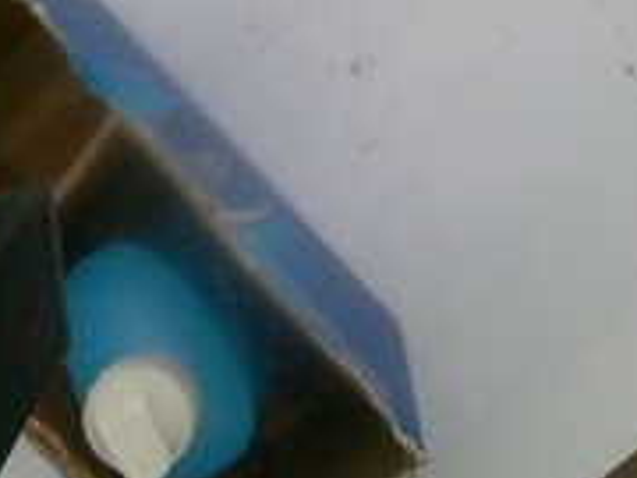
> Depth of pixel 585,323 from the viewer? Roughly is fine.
about 0.41 m
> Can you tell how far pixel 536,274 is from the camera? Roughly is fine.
about 0.41 m
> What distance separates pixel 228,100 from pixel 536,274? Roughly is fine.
about 0.19 m
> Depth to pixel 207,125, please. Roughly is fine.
about 0.37 m
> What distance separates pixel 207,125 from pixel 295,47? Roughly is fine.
about 0.07 m
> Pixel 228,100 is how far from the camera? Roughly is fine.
about 0.40 m
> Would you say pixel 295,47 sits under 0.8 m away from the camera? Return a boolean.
true
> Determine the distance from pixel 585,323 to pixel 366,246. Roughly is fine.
about 0.12 m
